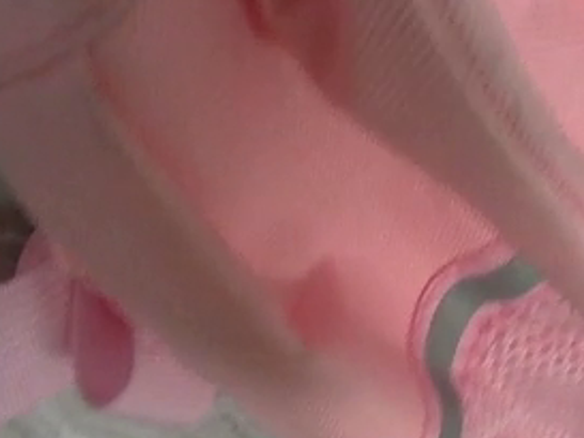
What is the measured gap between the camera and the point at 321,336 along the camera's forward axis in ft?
0.39

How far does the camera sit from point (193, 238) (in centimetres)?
10.7

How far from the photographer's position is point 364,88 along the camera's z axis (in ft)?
0.33

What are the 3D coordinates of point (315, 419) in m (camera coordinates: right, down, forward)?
(0.003, 0.030, 0.121)

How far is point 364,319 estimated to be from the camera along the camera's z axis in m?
0.12

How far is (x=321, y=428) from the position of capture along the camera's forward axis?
0.12 metres

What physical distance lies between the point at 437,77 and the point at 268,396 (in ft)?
0.17

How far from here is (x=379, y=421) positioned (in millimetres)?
124

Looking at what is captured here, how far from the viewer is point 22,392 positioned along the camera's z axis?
16.6 centimetres

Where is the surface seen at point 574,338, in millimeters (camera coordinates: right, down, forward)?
(51, 22, 149)

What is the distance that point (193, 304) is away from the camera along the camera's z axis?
0.11 metres

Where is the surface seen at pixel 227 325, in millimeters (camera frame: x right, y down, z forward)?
(-9, 15, 113)

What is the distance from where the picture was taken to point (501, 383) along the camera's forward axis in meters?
0.15
